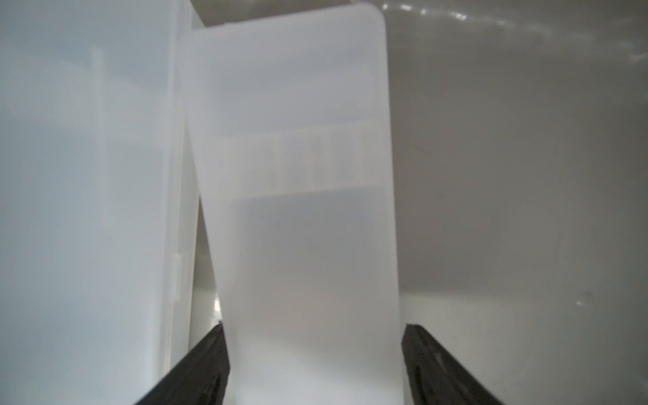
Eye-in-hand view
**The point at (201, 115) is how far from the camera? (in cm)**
7.7 centimeters or so.

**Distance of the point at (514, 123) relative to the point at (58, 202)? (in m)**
Approximately 0.184 meters.

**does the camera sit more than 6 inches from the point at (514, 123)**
No.

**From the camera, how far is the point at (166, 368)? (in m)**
Looks like 0.093 meters.

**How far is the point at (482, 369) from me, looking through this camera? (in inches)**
The depth is 4.6 inches.

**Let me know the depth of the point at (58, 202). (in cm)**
8.2 centimeters, roughly.

